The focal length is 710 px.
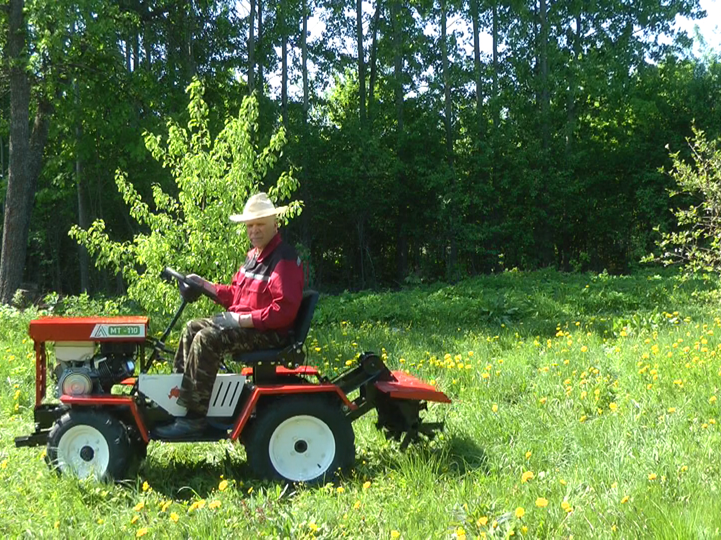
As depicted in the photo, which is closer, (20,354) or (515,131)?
(20,354)

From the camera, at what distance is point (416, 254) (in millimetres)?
22814

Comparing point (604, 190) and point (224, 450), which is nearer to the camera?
point (224, 450)

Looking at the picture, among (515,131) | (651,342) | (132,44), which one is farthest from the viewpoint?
(515,131)

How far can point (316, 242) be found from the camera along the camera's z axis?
72.9ft

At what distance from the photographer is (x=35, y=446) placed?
13.4 feet

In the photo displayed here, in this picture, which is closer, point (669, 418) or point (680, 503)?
point (680, 503)

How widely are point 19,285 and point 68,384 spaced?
8.69 m

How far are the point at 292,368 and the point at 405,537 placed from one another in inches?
61.6

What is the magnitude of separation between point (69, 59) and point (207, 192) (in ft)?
23.5

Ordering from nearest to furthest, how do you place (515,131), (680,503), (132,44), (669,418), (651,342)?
(680,503) → (669,418) → (651,342) → (132,44) → (515,131)

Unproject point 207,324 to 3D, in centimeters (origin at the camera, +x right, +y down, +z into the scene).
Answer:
(-90, 32, 411)

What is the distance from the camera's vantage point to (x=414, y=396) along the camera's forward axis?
4169mm

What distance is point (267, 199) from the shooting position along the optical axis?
4351 mm

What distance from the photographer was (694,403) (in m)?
4.72

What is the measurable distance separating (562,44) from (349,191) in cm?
899

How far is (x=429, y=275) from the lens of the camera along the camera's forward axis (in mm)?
22267

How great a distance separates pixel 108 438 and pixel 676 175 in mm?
5366

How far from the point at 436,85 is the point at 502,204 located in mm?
4332

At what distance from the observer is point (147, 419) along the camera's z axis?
4053mm

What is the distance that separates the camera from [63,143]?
1557 centimetres

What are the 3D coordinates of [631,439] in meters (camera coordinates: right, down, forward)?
(1.59, 1.00, 4.22)

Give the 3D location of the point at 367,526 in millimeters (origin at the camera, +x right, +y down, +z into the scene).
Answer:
(30, 1200, 3297)
